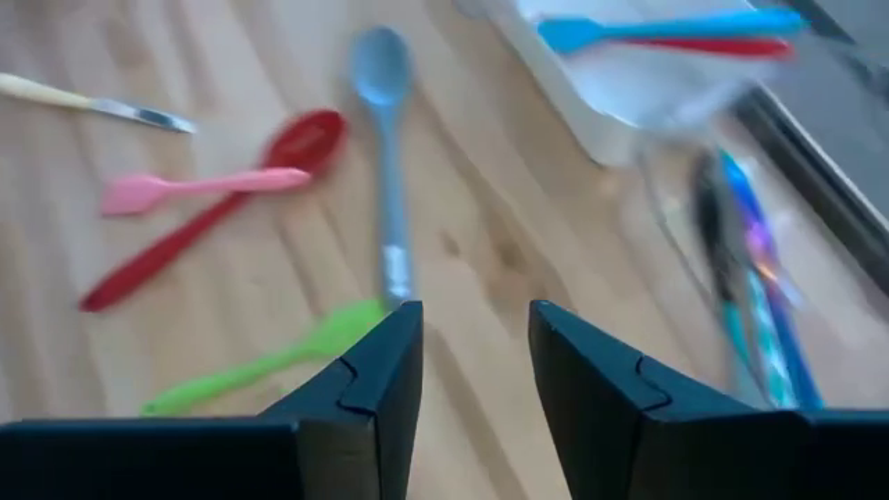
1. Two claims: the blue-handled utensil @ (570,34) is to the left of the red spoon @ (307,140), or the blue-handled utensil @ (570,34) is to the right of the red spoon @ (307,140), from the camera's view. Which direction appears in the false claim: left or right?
left
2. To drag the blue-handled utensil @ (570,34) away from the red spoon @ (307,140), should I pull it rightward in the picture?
yes
